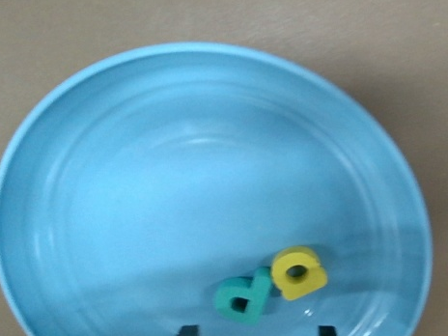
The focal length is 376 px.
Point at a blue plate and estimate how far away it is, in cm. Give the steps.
Location: (85, 160)
Edges: (6, 150), (418, 321)
Span in the image = √((418 − 6)² + (321 − 150)²) = 446 px
True span ≈ 19.4 cm
Distance = focal length × true span ÷ span in the image = 376 × 19.4 ÷ 446 = 16.4 cm
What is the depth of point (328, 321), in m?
0.20
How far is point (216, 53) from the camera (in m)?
0.14
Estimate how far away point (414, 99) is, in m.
0.17
